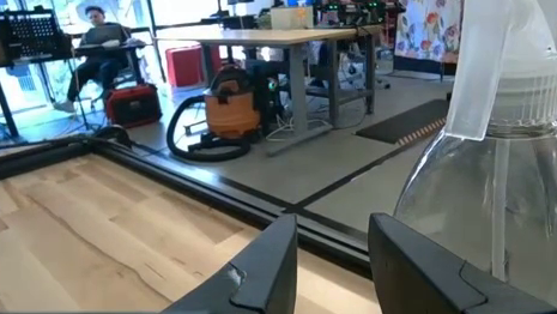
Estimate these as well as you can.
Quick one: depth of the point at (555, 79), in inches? It's 4.6 in away.
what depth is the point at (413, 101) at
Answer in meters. Roughly 4.136 m from the viewpoint.
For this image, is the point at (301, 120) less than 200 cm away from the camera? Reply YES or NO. NO
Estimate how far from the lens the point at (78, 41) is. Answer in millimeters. Depth: 3938 mm.
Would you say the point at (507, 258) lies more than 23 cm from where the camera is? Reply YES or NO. NO
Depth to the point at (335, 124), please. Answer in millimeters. The depth is 3464 mm.
